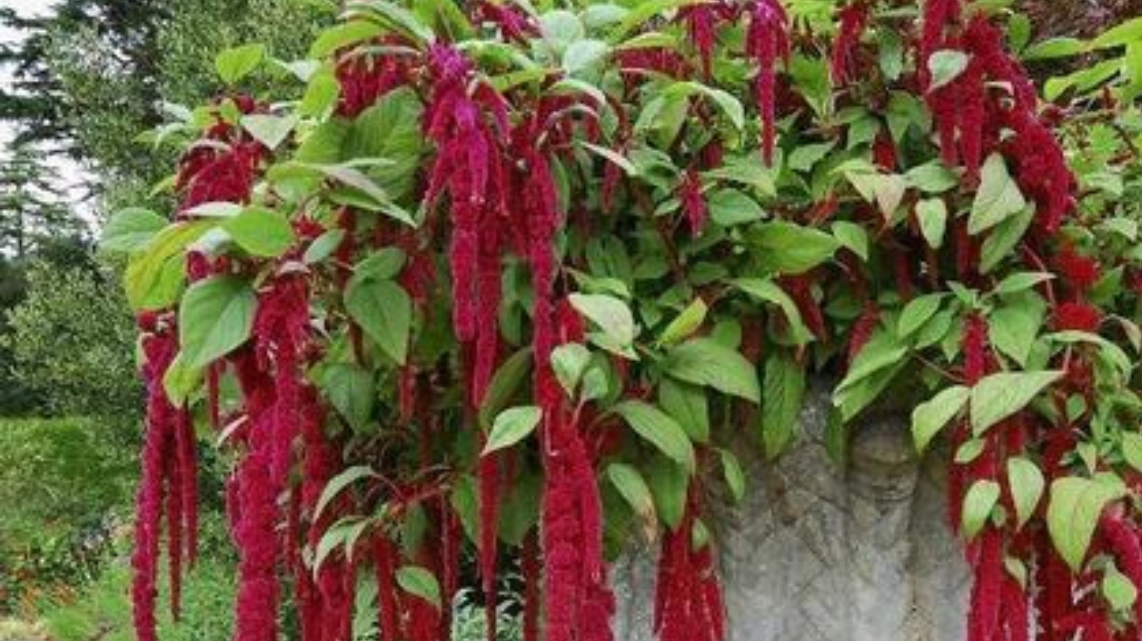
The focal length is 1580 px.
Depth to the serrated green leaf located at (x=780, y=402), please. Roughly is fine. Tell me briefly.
Its depth is about 143 centimeters.
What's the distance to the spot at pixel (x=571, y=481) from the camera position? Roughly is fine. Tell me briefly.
It's 111 centimeters away.
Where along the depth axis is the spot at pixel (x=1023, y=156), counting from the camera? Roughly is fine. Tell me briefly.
Looks like 132 centimeters.
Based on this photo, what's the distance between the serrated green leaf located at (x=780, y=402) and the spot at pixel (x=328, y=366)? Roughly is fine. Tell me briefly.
Just about 40 centimeters.
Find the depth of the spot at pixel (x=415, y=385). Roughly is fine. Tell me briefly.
Its depth is about 138 centimeters.
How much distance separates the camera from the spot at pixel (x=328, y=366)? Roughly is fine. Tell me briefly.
I'd say 133 centimeters.
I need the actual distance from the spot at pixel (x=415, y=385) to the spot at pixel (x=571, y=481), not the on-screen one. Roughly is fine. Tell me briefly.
~33 centimeters
